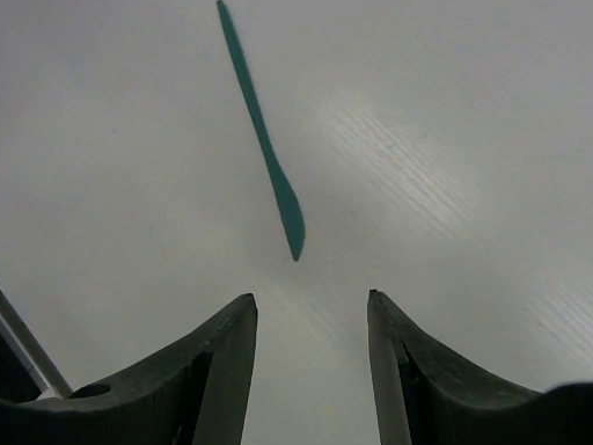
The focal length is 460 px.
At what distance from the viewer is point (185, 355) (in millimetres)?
92

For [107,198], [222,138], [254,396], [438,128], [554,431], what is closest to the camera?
[554,431]

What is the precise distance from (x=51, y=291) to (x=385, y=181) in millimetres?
274

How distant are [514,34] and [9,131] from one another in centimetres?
39.5

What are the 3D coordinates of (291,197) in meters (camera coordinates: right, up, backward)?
(-0.003, 0.016, -0.307)

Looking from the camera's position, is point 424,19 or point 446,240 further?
point 424,19

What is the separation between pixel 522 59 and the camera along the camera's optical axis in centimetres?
26.6

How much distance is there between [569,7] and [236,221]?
0.799 ft

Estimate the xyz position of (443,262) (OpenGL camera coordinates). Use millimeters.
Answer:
(88, -24, -269)

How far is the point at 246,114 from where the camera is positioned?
32.5 centimetres

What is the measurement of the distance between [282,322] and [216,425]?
0.699 feet

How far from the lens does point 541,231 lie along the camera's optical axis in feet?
0.826

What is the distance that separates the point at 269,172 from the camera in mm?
314

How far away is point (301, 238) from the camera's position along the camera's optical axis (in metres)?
0.301

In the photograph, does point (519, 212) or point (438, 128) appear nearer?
point (519, 212)

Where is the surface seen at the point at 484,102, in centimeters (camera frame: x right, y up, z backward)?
(11.3, 7.2, -27.1)

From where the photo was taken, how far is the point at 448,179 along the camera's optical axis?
273 mm

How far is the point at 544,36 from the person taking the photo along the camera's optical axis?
26.3 centimetres

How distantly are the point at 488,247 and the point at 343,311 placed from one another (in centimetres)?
9.6

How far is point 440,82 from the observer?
281 millimetres

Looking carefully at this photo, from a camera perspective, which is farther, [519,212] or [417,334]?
[519,212]

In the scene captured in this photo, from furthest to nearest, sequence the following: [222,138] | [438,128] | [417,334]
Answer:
[222,138] → [438,128] → [417,334]

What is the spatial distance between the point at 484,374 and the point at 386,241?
0.677 feet
